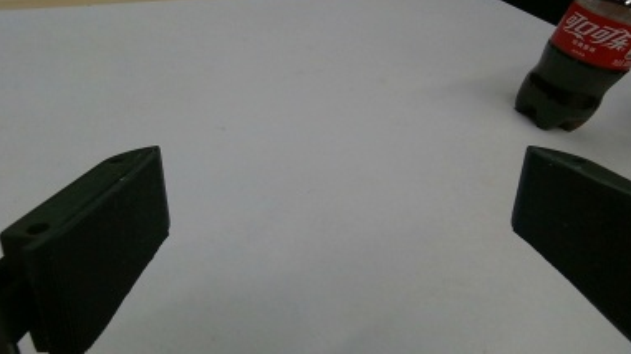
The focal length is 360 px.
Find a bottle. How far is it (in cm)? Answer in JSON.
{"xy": [615, 19], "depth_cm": 25.8}
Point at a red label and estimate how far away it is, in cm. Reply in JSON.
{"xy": [606, 43], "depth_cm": 26.6}
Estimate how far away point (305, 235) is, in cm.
20.0
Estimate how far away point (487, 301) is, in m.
0.190
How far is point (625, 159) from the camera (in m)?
0.310
